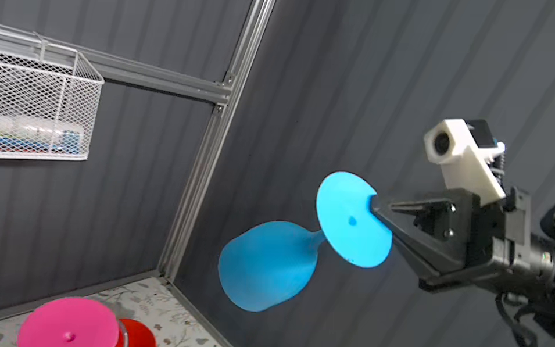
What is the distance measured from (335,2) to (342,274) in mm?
468

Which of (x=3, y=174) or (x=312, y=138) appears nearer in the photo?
(x=3, y=174)

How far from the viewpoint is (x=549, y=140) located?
2.018ft

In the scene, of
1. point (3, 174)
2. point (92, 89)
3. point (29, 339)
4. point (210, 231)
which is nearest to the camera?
point (29, 339)

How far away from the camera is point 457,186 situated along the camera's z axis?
39.6 centimetres

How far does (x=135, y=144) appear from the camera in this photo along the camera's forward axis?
2.452 feet

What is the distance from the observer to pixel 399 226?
0.340 m

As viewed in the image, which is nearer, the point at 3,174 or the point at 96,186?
the point at 3,174

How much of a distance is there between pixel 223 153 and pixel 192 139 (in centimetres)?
8.1

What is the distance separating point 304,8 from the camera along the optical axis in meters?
0.808

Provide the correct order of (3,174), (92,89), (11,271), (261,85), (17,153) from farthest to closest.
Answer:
(261,85), (11,271), (3,174), (92,89), (17,153)

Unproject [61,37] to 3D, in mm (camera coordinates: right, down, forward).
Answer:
(-317, -186, 547)

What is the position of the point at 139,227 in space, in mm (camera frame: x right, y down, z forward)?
(-322, 118, 864)

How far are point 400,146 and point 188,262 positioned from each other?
567mm

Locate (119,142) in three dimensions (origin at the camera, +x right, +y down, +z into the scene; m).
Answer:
(-0.302, -0.055, 0.713)

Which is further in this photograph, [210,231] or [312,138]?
[210,231]

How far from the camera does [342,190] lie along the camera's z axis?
333 millimetres

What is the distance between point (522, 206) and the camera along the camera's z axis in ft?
1.101

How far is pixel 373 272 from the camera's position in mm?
733

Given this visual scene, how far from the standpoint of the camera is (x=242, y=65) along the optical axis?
860 millimetres

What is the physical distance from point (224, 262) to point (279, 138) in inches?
17.94

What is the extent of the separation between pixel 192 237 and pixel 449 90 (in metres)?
0.620

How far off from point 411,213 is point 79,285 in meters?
0.726
